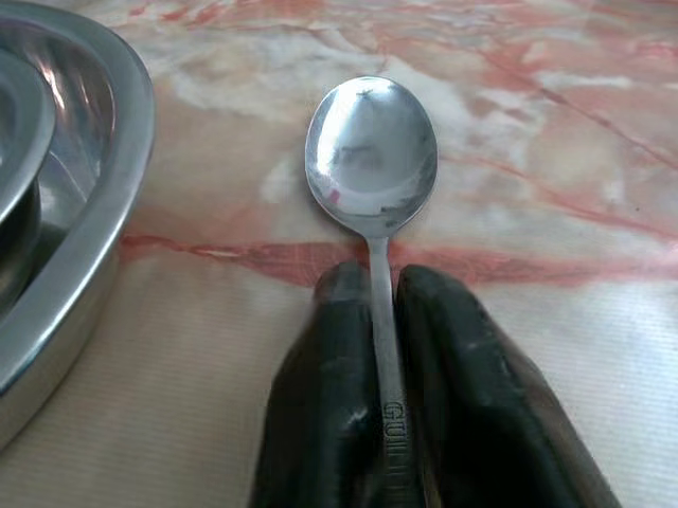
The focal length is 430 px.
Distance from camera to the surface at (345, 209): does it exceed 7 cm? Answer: yes
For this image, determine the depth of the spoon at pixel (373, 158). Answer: The depth is 13.3 cm.
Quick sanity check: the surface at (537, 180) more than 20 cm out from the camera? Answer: no
